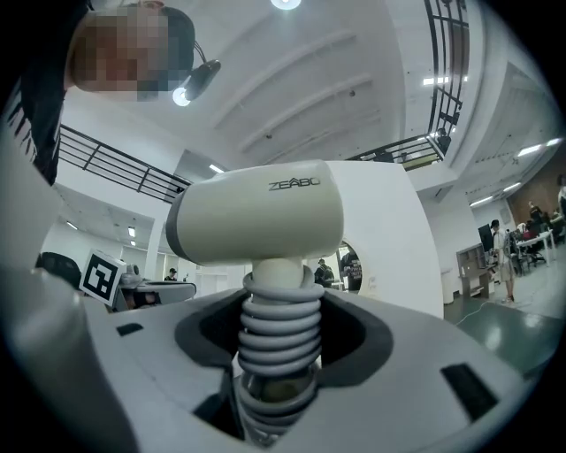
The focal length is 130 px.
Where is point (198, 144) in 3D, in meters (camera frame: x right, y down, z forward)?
(-2.917, -2.758, 3.761)

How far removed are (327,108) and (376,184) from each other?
14.482ft

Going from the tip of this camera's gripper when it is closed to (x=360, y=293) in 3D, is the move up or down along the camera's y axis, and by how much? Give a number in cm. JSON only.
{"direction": "down", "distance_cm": 44.8}

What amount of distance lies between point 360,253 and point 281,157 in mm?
5685

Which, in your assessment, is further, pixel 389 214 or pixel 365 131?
pixel 365 131

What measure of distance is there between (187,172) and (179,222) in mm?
6110

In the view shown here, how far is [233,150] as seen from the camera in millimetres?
4782

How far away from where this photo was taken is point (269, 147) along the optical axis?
16.520 feet

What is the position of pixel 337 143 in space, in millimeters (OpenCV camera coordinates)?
(2257, -3341, 4817)

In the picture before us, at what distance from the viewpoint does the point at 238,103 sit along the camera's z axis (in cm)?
329.0

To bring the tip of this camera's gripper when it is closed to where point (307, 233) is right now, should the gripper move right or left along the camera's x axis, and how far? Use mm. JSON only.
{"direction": "right", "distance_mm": 21}

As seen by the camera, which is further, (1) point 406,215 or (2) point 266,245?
(1) point 406,215

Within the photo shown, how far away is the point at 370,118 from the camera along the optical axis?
352.1 centimetres

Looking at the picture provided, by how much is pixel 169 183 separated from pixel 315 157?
5.623 m

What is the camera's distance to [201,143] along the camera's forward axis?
12.532ft

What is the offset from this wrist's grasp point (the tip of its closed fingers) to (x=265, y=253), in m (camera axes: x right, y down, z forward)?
(-0.004, -0.034, -0.023)

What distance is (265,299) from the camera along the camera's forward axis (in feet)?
0.252

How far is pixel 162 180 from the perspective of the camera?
278.6cm

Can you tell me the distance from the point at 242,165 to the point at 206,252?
6.103 m

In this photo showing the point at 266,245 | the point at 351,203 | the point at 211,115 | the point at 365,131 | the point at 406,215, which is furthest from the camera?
the point at 365,131

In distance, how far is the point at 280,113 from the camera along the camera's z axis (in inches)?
149.17

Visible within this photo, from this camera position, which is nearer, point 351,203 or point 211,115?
point 351,203

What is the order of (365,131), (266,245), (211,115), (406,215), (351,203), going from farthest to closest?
(365,131)
(211,115)
(351,203)
(406,215)
(266,245)

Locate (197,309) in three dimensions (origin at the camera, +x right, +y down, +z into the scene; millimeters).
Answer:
(-49, 49, 62)

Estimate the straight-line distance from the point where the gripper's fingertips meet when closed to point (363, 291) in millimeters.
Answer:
1018

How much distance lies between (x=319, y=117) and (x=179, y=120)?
15.630 ft

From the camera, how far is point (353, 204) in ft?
3.455
